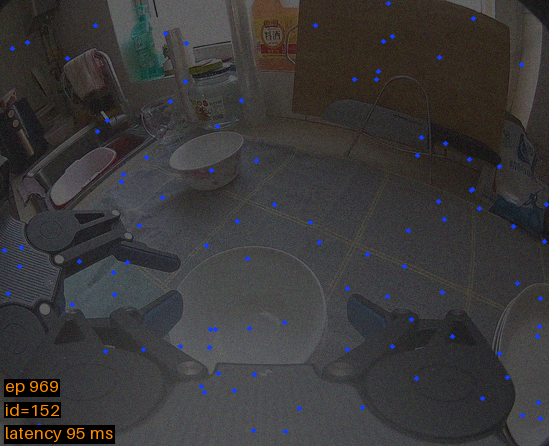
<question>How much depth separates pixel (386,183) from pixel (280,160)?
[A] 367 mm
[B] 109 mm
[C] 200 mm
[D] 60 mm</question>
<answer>D</answer>
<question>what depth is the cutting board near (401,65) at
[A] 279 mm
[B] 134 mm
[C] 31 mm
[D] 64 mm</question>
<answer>A</answer>
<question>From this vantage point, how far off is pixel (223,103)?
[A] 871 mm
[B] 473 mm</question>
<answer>B</answer>
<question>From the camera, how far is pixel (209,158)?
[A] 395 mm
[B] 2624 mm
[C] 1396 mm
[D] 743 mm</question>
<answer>A</answer>
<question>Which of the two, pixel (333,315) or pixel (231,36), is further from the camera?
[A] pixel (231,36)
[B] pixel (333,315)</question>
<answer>A</answer>
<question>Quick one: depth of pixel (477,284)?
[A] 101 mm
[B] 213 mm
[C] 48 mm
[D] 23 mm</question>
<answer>B</answer>
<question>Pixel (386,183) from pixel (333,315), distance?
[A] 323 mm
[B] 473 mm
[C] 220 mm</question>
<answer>C</answer>
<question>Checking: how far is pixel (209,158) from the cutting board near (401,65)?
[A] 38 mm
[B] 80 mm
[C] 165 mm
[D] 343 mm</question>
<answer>D</answer>
